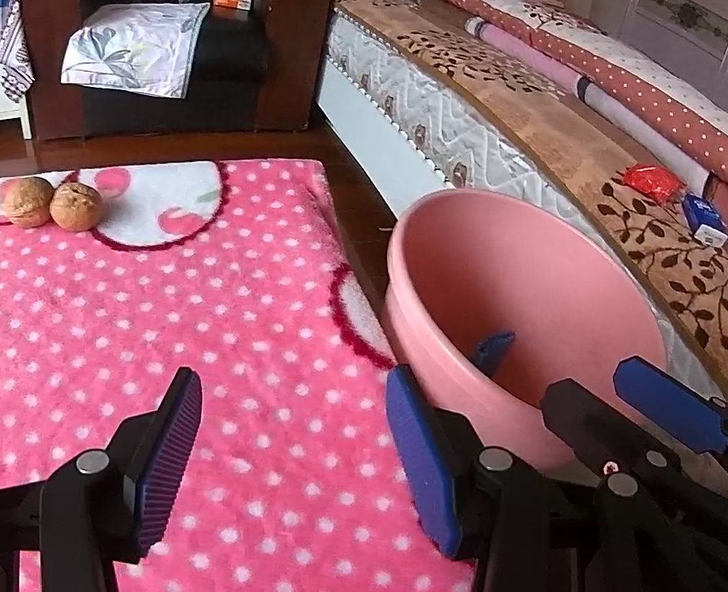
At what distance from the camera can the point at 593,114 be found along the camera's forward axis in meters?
0.712

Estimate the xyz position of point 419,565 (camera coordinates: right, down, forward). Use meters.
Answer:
(0.029, 0.118, 0.170)

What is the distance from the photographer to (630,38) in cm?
224.9

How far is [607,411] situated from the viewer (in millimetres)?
119

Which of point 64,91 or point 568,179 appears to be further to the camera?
point 64,91

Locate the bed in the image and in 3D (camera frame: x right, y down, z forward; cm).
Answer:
[554,119], at (31.8, -27.4, 63.7)

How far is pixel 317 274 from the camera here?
27.5 centimetres

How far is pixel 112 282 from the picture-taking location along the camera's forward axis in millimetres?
238

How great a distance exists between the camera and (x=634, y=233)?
1.562 feet

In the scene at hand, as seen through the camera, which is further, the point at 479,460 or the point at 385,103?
the point at 385,103

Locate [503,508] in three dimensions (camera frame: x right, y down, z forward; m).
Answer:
(0.026, 0.037, 0.070)

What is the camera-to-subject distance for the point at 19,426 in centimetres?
16.2

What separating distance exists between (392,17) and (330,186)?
508 mm

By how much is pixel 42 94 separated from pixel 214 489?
1.339 m

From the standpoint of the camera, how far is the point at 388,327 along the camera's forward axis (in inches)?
10.56

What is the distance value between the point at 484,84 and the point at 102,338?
73.1 cm

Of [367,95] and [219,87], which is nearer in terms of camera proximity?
[367,95]
